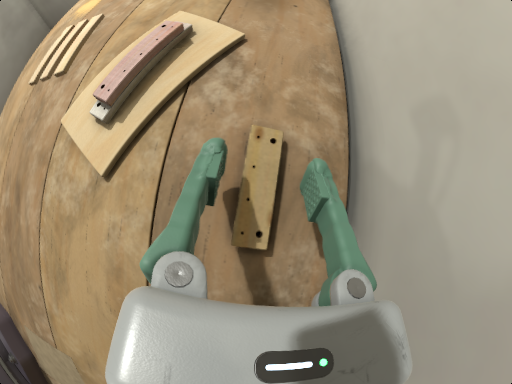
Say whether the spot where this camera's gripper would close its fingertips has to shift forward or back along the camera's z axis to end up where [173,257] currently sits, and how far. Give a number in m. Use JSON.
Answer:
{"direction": "back", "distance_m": 0.077}

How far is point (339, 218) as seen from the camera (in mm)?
95

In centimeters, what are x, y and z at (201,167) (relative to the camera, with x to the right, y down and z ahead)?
(-3.0, -1.4, 10.3)

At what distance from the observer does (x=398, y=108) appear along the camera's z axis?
0.116m

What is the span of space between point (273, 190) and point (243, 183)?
0.94 inches

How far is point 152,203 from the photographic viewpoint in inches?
5.81

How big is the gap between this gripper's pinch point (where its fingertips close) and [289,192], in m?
0.040

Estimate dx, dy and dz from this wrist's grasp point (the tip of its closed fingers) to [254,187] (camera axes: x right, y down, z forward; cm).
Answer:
(-0.8, 1.4, 1.4)

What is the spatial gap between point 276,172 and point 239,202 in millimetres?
38

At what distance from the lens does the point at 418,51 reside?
8.1cm

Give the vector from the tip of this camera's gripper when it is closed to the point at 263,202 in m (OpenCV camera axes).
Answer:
(-0.001, 0.026, 0.013)

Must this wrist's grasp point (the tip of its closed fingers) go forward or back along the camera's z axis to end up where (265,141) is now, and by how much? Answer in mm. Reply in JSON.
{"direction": "forward", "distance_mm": 20}

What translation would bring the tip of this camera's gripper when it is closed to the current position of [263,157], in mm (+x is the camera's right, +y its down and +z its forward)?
(-1, -10, 18)

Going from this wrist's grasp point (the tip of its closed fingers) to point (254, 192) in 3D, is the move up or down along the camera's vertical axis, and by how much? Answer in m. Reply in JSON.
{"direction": "down", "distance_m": 0.018}

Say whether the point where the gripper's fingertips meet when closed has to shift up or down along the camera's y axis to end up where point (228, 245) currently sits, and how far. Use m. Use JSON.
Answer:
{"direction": "down", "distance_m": 0.061}

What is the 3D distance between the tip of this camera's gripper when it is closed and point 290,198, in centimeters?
4.2

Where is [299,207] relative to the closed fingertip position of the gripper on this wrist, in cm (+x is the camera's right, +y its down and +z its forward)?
(3.0, 3.1, 2.7)

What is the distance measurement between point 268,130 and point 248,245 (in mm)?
95

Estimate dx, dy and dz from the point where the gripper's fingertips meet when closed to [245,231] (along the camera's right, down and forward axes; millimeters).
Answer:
(-15, 48, 9)

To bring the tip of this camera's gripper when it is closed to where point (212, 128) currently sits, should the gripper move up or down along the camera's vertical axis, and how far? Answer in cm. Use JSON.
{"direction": "up", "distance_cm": 3.9}
